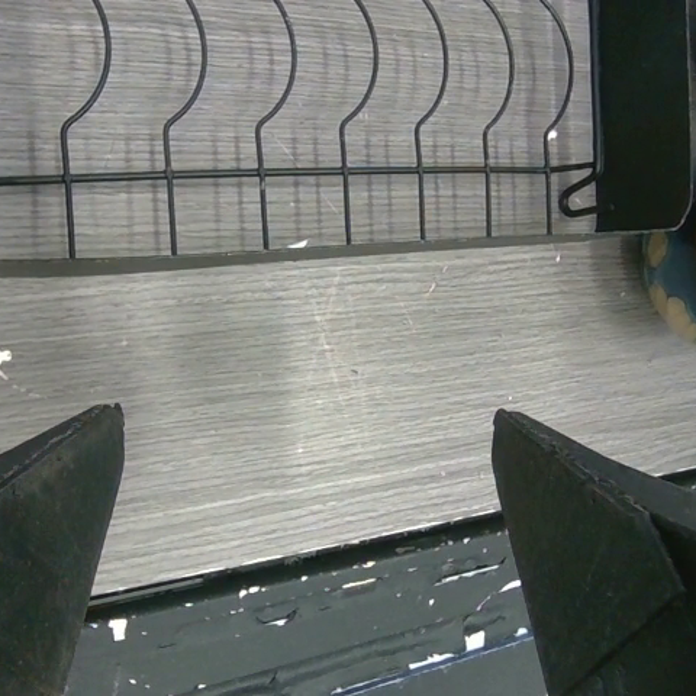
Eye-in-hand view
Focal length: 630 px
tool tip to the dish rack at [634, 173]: 9 inches.
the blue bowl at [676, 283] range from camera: 12 inches.
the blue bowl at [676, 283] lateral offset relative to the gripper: 7 inches to the right.
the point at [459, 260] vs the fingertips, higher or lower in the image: Higher.
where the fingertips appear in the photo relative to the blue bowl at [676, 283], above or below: Below.
